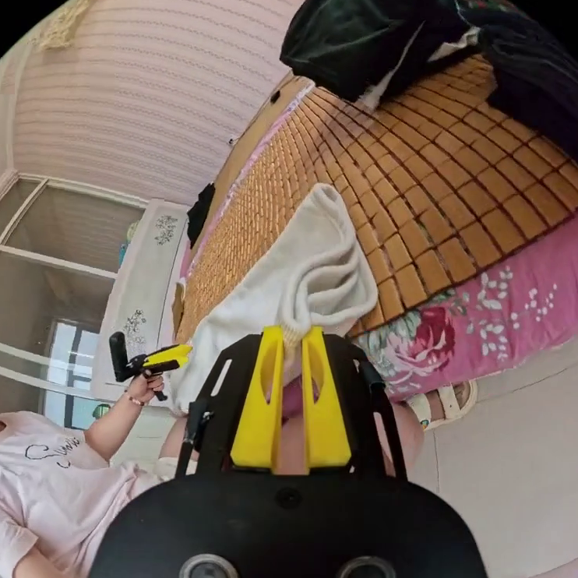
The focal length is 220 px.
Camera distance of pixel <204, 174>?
1.97 m.

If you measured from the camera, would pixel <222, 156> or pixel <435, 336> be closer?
Pixel <435, 336>.

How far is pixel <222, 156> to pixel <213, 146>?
0.13 m.

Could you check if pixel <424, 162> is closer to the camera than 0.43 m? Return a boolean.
True

